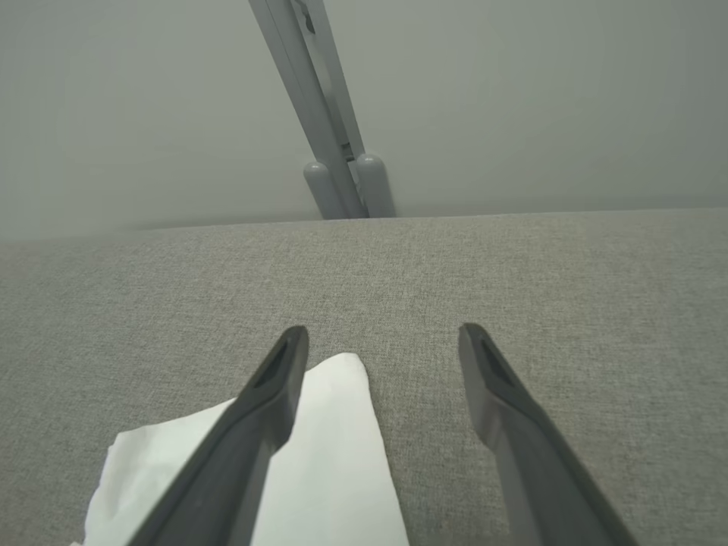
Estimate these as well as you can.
How far back from the lens is the surface at column 362, row 162?
A) 32.0 cm
B) 51.3 cm
Answer:
B
Which of these two is further from the camera: the grey post located at column 331, row 151, the surface at column 135, row 293?
A) the grey post located at column 331, row 151
B) the surface at column 135, row 293
Answer:
A
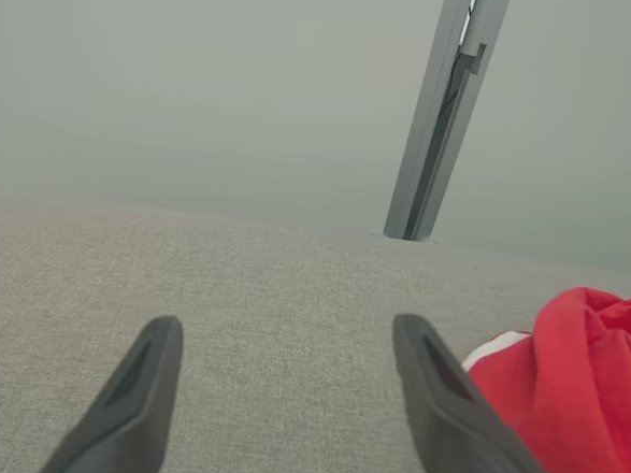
How far back from the lens is the surface at column 81, row 38?
A) 64.2 cm
B) 124.9 cm
Answer:
A
Which of these two is further from the camera: the surface at column 625, row 358, the surface at column 65, row 56?
A) the surface at column 65, row 56
B) the surface at column 625, row 358
Answer:
A
